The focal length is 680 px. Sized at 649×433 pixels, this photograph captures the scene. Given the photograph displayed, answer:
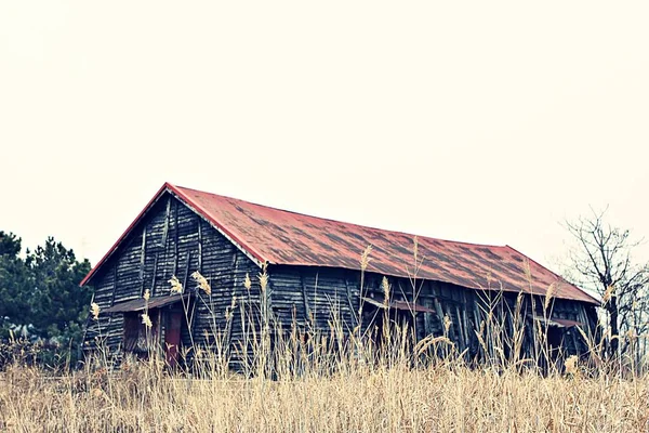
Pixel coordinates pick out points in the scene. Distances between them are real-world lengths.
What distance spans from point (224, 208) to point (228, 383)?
14.0 metres

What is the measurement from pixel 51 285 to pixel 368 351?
2032 centimetres

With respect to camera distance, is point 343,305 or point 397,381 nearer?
point 397,381

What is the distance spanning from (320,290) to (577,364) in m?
12.0

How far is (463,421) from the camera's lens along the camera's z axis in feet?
15.7

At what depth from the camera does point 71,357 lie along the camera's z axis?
74.4ft

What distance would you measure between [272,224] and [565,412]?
15.8 meters

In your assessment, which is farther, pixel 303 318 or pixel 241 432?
pixel 303 318

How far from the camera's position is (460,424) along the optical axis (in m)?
4.61

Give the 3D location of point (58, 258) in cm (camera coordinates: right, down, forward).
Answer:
(-1022, 160, 2598)

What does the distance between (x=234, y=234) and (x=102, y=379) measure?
259 inches

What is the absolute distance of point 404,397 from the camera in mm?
4973

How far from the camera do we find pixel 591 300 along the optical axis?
24.9m

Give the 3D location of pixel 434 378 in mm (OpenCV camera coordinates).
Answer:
(964, 1419, 5926)

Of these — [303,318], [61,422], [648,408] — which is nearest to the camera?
[648,408]

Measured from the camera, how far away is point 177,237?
19.3 metres

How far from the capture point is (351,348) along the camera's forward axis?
18.8 feet

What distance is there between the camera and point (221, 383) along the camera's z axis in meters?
6.11

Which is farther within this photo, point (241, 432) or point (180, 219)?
point (180, 219)

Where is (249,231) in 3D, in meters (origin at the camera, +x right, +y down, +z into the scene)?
(-2.03, 0.39, 18.22)

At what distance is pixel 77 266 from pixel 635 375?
22.6 meters

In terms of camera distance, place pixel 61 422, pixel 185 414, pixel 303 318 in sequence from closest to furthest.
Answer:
pixel 185 414 → pixel 61 422 → pixel 303 318

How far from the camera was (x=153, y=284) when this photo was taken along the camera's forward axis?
63.8 ft
